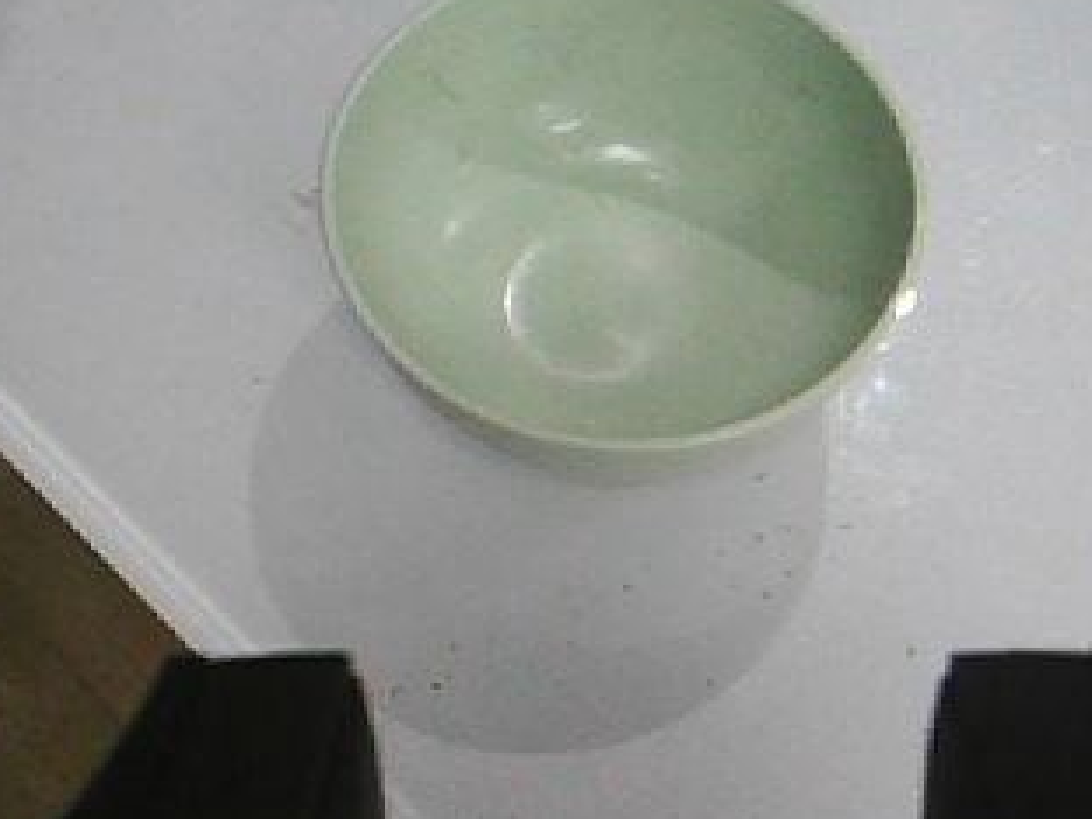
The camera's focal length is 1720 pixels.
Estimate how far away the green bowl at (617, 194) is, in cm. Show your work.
Physical size ≈ 12.4 cm
Edge pixels: (427, 11), (813, 397)
Apparent size = √((813 − 427)² + (397 − 11)²) = 546 px
Depth = focal length × physical size ÷ apparent size = 1720 × 12.4 ÷ 546 = 39.1 cm
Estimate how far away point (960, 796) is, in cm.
10.4
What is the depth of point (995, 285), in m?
0.440
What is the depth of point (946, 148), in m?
0.461
